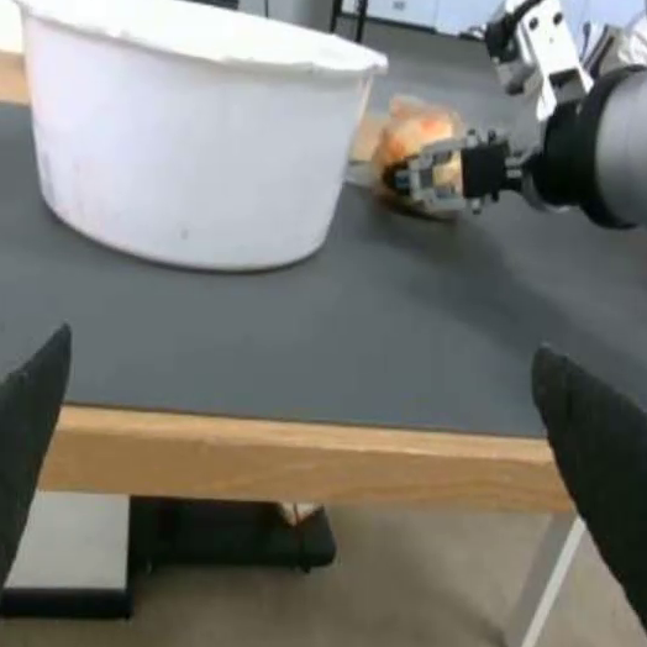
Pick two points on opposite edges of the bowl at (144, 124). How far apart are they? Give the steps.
Actual size ≈ 18.7 cm
Edge pixels: (30, 99), (346, 169)
Size in pixels = sqrt((346 - 30)^2 + (169 - 99)^2) = 324 px
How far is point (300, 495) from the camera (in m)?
0.28
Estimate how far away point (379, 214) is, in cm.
49.6
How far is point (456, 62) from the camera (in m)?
3.08
